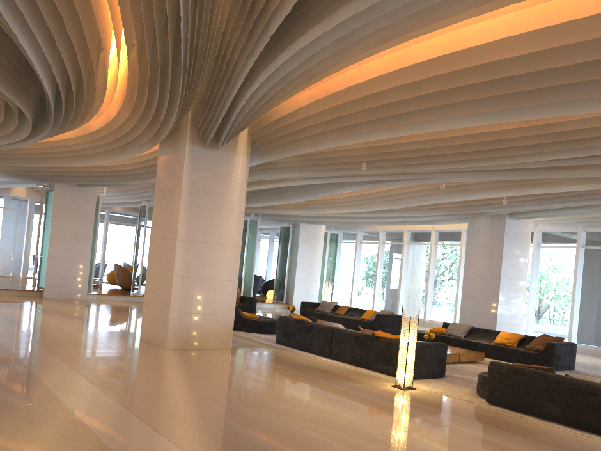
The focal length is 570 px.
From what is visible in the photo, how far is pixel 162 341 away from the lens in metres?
9.72

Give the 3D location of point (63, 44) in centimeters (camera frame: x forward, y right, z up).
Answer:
(661, -264, 201)

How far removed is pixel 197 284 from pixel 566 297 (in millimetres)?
11418

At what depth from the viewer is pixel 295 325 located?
36.2 ft

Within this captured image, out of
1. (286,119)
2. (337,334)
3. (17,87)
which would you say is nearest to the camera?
(17,87)

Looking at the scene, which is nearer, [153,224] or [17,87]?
[17,87]

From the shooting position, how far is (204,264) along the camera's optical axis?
394 inches

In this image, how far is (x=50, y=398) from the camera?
5.78 m

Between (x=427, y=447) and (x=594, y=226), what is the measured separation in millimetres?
12721

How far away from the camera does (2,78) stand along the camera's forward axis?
7.60 m

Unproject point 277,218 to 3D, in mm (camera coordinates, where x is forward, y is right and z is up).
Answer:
(22356, -885, 266)

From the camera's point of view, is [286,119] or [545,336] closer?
[286,119]

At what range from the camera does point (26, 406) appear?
540cm

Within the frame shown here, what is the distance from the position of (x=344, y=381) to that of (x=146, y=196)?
13638 millimetres

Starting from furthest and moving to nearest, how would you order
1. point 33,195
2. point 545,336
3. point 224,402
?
point 33,195 > point 545,336 > point 224,402

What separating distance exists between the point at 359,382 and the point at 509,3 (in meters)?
5.34

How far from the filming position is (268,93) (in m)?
7.33

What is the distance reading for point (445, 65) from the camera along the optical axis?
628 cm

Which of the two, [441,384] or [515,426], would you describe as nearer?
[515,426]

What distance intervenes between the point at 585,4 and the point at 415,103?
248 centimetres

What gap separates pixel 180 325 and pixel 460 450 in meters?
5.84

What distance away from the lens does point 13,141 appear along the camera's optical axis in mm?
11337

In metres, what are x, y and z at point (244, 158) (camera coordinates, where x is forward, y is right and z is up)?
(10.52, -1.02, 1.21)
